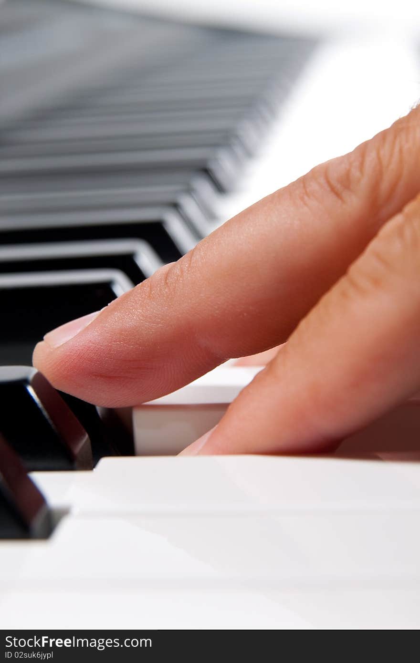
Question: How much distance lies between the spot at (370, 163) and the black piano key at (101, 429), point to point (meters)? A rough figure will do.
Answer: 0.07m

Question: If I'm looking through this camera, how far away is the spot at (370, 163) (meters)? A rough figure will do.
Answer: 0.23m

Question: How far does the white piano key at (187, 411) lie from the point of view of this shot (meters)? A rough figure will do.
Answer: 0.22m

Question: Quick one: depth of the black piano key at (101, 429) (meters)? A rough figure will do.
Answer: 0.22m

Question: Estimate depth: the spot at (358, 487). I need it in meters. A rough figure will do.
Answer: 0.18m

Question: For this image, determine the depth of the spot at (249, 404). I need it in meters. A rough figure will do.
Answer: 0.20m

